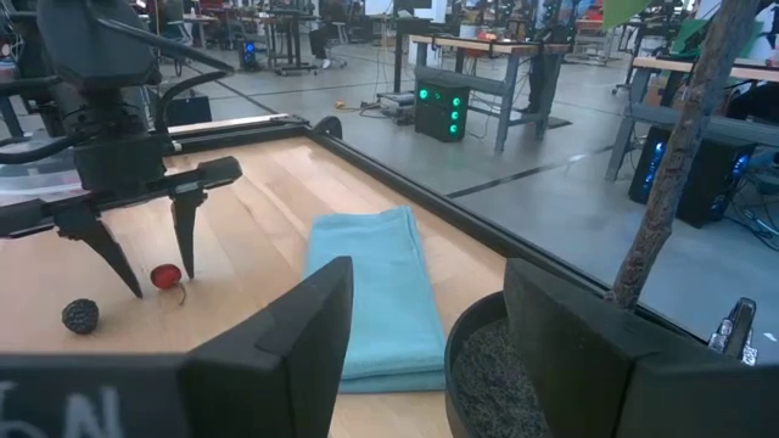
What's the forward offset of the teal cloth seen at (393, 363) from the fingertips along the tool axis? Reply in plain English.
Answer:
For the fingertips to be even with the teal cloth seen at (393, 363), the arm must advance 12.6 centimeters.
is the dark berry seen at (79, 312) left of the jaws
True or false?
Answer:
True
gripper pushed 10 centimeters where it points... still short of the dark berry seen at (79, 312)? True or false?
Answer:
True
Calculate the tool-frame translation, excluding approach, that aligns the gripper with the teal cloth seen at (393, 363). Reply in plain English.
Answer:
In gripper coordinates, pointing the fingers straight at the teal cloth seen at (393, 363) calls for a shift of 0.7 centimeters to the left and 13.5 centimeters down.
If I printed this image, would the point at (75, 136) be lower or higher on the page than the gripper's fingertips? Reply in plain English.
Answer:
In the image, the point at (75, 136) appears higher than the gripper's fingertips.
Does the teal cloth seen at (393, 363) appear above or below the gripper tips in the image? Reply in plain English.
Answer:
The teal cloth seen at (393, 363) appears below the gripper tips in the image.
